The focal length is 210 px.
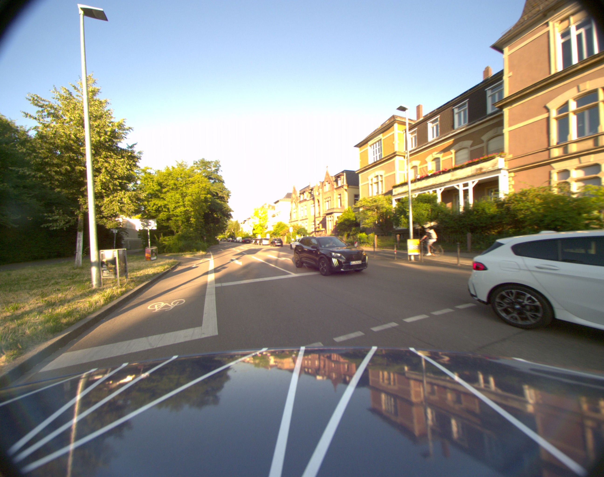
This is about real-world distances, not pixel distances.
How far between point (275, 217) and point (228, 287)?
7212cm

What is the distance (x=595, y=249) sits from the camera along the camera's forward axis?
2.68 meters

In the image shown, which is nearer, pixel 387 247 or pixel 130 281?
pixel 130 281

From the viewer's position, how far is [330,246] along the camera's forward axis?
1009cm

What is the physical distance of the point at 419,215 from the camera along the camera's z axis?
16.8 meters

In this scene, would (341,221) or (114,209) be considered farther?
(341,221)

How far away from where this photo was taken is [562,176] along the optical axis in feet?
43.0

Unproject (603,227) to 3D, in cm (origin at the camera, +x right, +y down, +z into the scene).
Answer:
(1354, -62, 955)

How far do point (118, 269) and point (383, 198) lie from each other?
75.8ft

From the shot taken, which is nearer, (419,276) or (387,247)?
(419,276)

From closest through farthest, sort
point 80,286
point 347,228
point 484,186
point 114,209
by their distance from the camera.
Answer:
point 80,286 → point 114,209 → point 484,186 → point 347,228

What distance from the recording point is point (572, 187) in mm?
12692

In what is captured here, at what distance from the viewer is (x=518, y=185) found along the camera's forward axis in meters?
14.9

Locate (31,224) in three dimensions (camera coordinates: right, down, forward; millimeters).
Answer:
(-24466, -1498, 19066)

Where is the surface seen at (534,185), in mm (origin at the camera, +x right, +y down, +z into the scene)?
(15434, -3685, 14131)

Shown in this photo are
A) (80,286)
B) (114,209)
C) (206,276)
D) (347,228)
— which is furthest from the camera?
(347,228)

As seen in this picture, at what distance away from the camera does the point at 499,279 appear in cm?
332

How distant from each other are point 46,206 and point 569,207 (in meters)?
36.4

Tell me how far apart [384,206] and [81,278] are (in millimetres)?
22966

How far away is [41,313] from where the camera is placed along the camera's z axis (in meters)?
4.89

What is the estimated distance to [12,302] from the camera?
5610 mm

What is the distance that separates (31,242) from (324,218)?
3767 cm

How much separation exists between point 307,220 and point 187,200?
29.4 m
